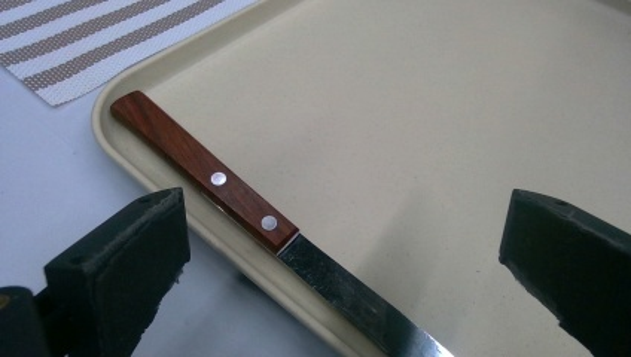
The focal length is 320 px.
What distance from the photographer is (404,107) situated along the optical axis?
0.597 ft

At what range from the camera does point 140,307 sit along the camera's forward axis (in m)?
0.065

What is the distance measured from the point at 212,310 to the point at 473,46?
233 millimetres

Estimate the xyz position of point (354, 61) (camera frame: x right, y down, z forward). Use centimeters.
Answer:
(2.4, -7.1, 19.7)

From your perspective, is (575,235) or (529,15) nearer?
(575,235)

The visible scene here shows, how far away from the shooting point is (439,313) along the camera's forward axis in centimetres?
12.6

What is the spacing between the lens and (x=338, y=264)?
0.123 m

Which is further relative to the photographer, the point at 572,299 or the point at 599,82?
the point at 599,82

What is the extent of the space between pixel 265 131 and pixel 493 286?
0.123 metres

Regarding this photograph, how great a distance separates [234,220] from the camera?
0.419 ft

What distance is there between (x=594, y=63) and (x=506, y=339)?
0.233 metres

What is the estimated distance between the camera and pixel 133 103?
0.142m

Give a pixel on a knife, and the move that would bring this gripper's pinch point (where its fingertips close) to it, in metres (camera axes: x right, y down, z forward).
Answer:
(209, 174), offset (-0.052, -0.009, 0.016)

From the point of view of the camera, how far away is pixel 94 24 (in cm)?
18.4

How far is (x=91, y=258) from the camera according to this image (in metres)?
0.055

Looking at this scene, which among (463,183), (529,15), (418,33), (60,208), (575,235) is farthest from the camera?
(529,15)

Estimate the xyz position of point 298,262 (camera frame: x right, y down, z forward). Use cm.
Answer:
(-0.6, 3.1, 12.1)

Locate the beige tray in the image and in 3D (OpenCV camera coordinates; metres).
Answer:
(447, 112), at (0.076, -0.038, 0.185)

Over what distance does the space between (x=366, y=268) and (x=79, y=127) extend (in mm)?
143
